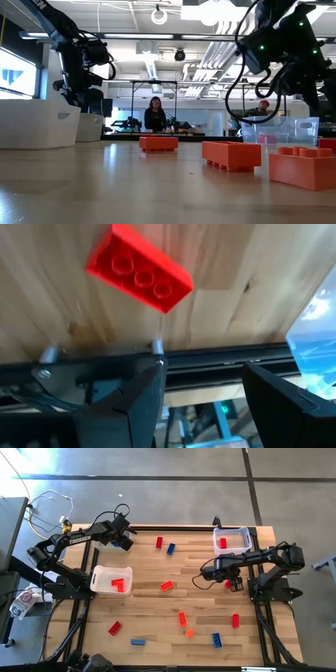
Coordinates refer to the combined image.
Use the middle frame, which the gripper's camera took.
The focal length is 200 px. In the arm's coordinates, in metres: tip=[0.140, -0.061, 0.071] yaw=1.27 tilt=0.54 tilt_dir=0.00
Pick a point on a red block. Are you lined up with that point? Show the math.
Red block: pixel (139, 269)
Going straight down, the gripper lands at: (186, 298)
Offset right in the image ≈ -0.029 m
Offset up in the image ≈ 0.027 m
Image right, in the arm's axes = (cos(yaw), sin(yaw)) = (cos(1.27), sin(1.27)) = (0.296, 0.955)
Image up, in the arm's axes = (-sin(yaw), cos(yaw)) = (-0.955, 0.296)
Move = offset right × image right + offset up × image up = -0.029 × (0.296, 0.955) + 0.027 × (-0.955, 0.296) = (-0.034, -0.020) m
New position = tip + move = (0.140, -0.061) + (-0.034, -0.020) = (0.106, -0.081) m
Length of the move = √((-0.034)² + (-0.020)²) = 0.039 m
Lined up (within 0.02 m)? 0.039 ≥ 0.02, so no
